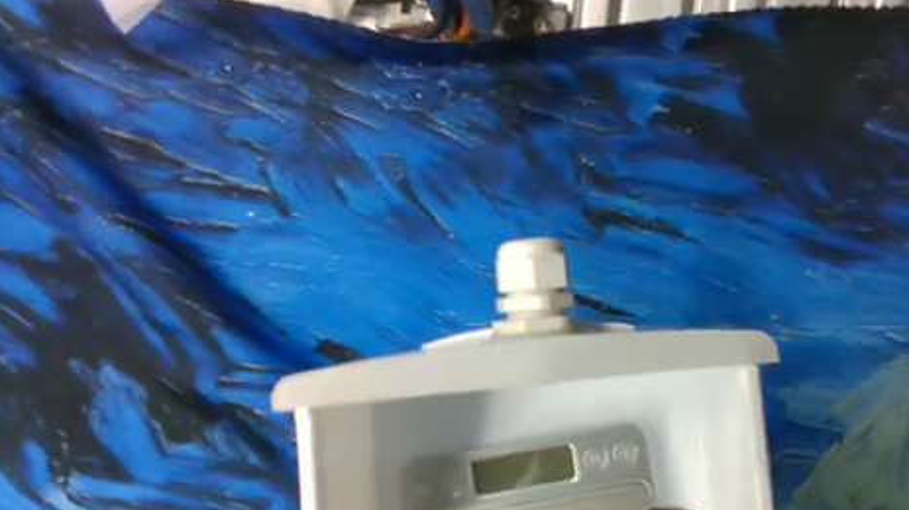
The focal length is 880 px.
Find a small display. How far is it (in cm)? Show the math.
Pixel: (544, 465)
Edges: (474, 478), (571, 461)
Size in pixels = sqrt((571 - 474)^2 + (478 - 461)^2) = 98 px
Actual size ≈ 4.1 cm
Depth = focal length * actual size / size in pixels = 880 * 4.1 / 98 = 36.8 cm
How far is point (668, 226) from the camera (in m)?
0.487
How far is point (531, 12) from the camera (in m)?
0.470
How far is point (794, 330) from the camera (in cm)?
48.7
